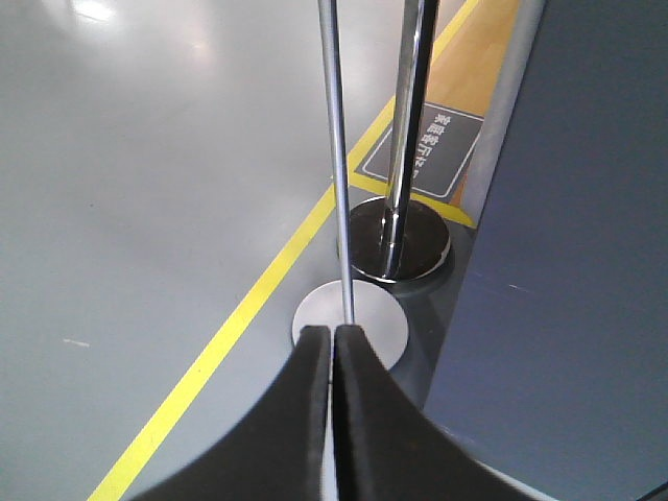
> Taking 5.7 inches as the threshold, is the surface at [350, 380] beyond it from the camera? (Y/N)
N
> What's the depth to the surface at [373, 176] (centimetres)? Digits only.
161.1
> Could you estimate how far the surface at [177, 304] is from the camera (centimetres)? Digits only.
129.0
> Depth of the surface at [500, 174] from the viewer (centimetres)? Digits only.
52.0
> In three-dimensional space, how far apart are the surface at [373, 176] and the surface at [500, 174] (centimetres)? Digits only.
109.7
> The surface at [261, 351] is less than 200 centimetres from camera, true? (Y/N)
Y
